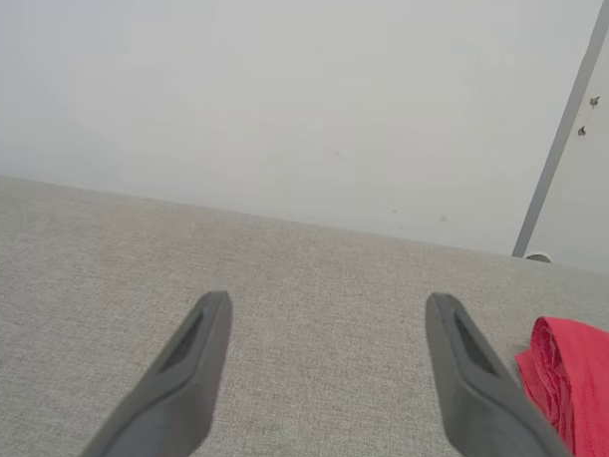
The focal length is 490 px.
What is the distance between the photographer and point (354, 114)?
1.906 feet

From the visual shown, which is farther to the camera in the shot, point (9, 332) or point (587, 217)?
point (587, 217)

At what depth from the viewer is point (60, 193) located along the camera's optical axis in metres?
0.45

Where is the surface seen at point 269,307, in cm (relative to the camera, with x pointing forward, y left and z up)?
(31.9, 2.2, -5.1)

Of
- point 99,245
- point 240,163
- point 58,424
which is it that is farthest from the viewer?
point 240,163

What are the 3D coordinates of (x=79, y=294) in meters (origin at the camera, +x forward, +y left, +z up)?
(0.309, 0.139, -0.041)

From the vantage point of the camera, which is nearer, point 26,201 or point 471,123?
point 26,201

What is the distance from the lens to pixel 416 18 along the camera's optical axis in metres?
0.52

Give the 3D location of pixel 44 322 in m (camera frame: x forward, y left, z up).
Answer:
(0.285, 0.148, -0.054)

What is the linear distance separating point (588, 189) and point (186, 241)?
547 mm

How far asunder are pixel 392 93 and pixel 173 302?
370mm

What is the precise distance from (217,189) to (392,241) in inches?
11.39

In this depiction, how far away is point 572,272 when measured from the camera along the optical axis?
0.44m

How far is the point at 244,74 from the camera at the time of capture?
1.891 feet

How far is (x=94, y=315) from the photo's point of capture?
0.29 m

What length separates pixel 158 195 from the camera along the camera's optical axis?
2.177ft

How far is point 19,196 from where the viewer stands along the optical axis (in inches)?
17.11

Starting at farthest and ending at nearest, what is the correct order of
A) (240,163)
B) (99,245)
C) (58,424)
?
(240,163), (99,245), (58,424)

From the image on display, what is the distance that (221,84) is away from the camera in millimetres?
585

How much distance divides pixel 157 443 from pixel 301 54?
1.752 feet

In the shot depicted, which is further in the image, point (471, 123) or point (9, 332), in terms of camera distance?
point (471, 123)

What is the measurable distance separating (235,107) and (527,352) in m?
0.43

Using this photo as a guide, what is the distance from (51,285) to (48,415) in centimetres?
10.4
